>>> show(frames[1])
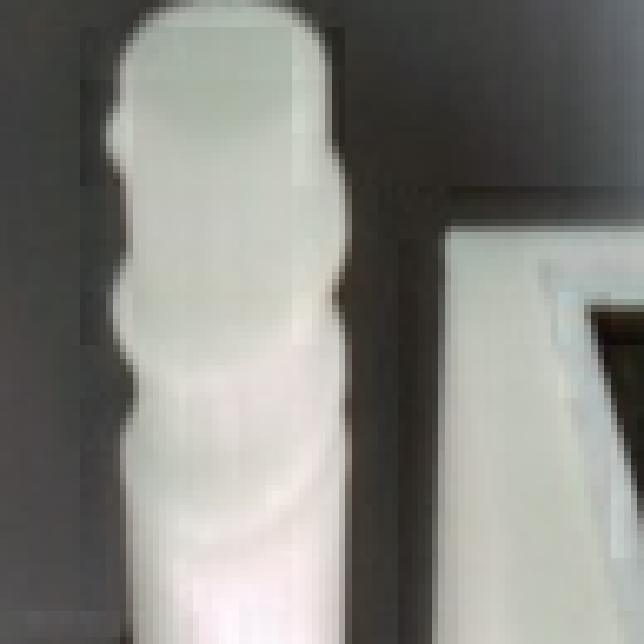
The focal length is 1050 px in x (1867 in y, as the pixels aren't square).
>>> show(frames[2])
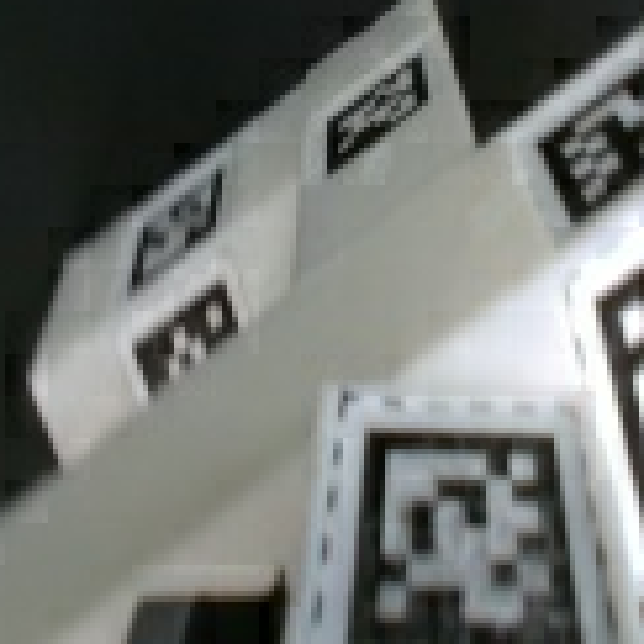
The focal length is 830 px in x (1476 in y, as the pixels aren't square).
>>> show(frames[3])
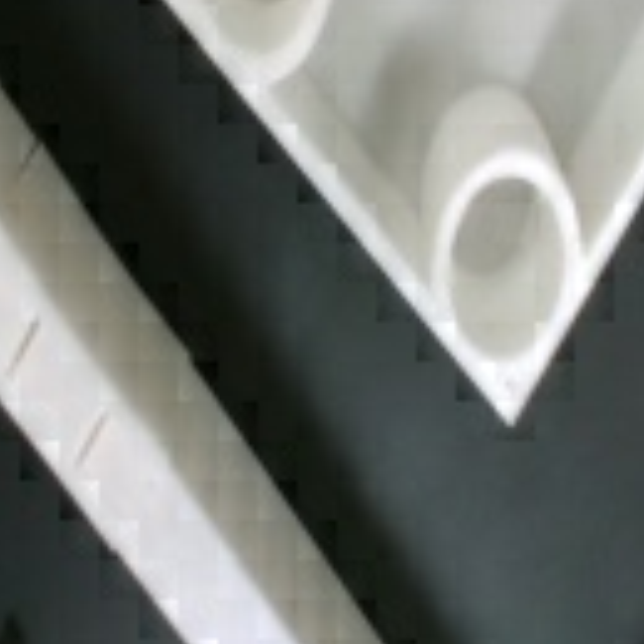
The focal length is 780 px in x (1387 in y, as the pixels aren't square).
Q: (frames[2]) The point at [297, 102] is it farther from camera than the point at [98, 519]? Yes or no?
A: yes
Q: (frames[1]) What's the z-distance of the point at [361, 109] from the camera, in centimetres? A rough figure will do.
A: 13 centimeters
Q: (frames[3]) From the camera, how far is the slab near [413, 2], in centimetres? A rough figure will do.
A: 19 centimeters
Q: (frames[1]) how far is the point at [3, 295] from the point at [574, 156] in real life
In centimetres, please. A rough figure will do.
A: 7 centimeters
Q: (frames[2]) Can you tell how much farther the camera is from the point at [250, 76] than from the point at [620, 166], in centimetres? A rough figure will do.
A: 9 centimeters
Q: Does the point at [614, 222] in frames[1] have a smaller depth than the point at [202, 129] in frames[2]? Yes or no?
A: yes
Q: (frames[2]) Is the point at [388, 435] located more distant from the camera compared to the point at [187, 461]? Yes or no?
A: no
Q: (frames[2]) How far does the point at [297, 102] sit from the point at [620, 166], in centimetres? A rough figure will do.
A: 9 centimeters
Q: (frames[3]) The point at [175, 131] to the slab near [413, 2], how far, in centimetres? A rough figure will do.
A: 6 centimeters
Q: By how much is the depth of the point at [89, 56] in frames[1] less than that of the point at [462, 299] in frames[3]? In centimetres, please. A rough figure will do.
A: 7 centimeters
